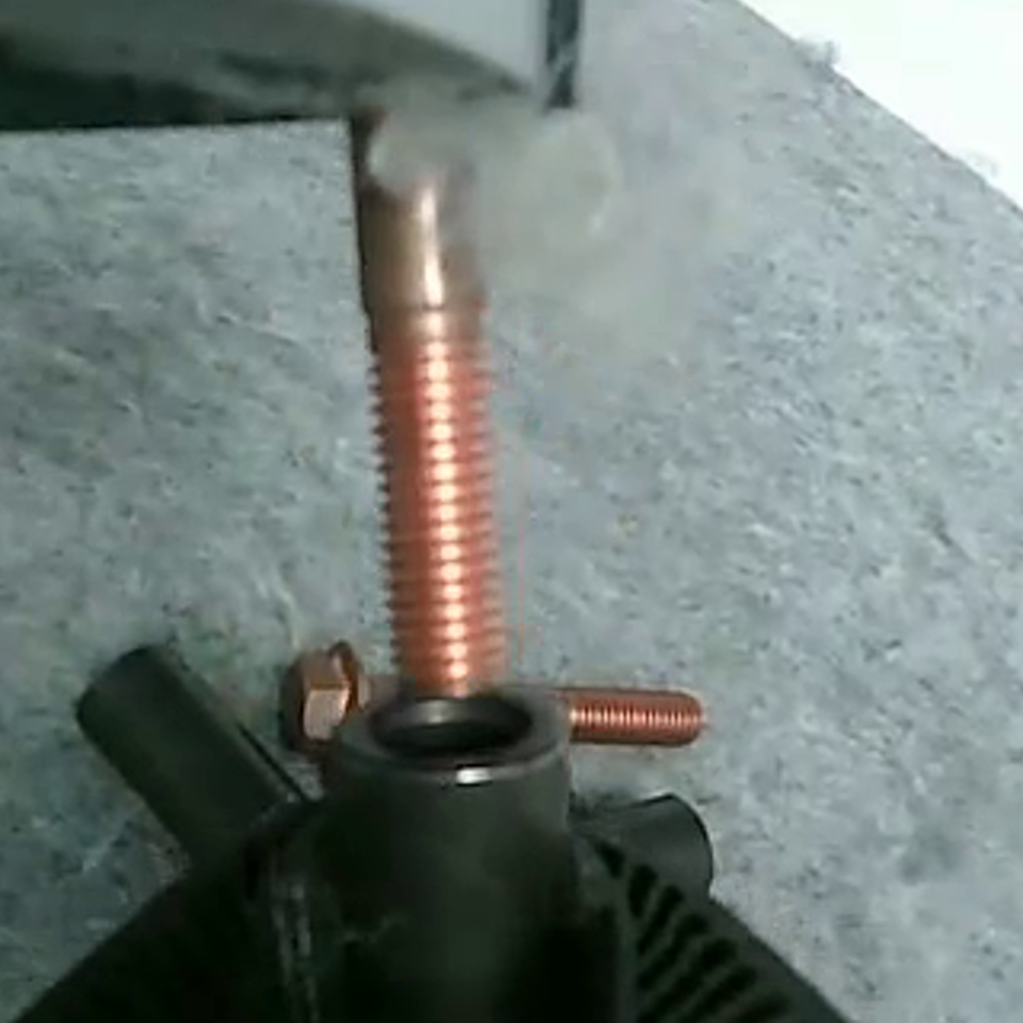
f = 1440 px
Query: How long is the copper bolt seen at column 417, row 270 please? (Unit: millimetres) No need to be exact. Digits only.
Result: 40
